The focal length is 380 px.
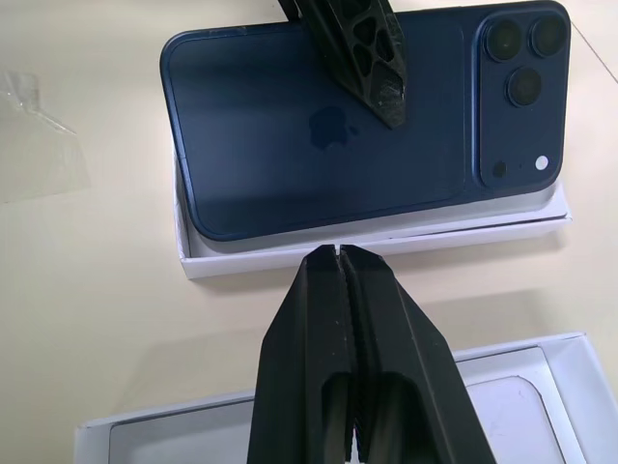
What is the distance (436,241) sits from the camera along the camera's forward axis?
0.533 ft

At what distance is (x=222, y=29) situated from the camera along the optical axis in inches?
5.00

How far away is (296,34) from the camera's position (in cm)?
12.8

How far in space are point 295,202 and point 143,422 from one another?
0.094 m

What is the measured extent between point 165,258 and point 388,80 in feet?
0.359

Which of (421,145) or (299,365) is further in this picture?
(421,145)

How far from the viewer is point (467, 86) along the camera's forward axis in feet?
0.475

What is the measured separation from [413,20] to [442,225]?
82mm

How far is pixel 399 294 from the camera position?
0.240ft

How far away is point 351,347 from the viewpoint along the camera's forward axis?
0.064 meters

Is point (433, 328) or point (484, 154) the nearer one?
point (433, 328)

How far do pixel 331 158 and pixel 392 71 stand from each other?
0.036 m

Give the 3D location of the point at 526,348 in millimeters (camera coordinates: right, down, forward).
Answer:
(91, 48, 154)

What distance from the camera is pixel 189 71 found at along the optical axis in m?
0.128

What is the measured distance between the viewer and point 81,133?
0.178m

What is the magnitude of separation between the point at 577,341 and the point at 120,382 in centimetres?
17.4

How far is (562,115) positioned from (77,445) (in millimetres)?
221

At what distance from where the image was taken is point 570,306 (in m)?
0.170

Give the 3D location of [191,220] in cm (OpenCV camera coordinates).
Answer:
(-4.2, -0.4, 14.3)

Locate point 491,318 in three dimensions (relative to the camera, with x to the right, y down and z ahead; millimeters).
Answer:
(81, 37, 163)

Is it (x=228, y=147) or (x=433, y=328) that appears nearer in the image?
(x=433, y=328)
